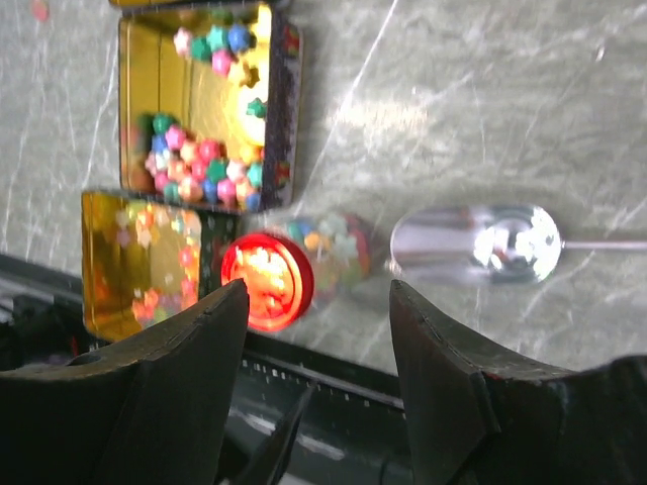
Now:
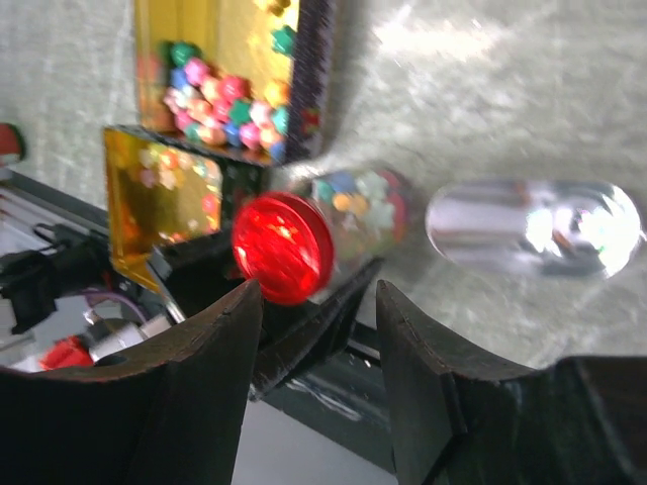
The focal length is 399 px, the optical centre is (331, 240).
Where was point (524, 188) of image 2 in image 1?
[468, 213]
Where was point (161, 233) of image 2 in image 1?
[135, 291]
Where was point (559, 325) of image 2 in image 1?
[513, 334]
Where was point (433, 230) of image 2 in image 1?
[396, 254]
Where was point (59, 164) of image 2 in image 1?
[25, 233]
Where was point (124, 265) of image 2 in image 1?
[95, 326]
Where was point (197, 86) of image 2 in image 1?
[176, 150]
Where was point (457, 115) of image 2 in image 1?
[406, 162]
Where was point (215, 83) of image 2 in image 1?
[193, 147]
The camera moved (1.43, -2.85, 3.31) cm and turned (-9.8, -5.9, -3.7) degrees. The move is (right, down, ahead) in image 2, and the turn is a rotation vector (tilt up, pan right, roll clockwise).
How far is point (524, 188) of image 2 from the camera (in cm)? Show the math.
Same point in image 1: (468, 213)
Lens distortion: small
Without the rotation = (468, 213) rotated by (9.8, 5.9, 3.7) degrees = (524, 151)
Parallax in y = 151 - 188 = -37 px
Pixels from centre = 151 - 240 = -89 px
Depth = (focal length * move down - pixels from centre * move ahead) / parallax = (399 * (-2.85) - (-89) * 3.31) / (-37) = (-1137.15 - (-294.59)) / (-37) = -842.56 / (-37) = 22.8 cm
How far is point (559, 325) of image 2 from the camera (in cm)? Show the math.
Same point in image 1: (513, 334)
Lens distortion: small
Without the rotation = (513, 334) rotated by (9.8, 5.9, 3.7) degrees = (555, 280)
Parallax in y = 280 - 325 = -45 px
Pixels from centre = 280 - 240 = 40 px
Depth = (focal length * move down - pixels from centre * move ahead) / parallax = (399 * (-2.85) - 40 * 3.31) / (-45) = (-1137.15 - 132.4) / (-45) = -1269.55 / (-45) = 28.2 cm
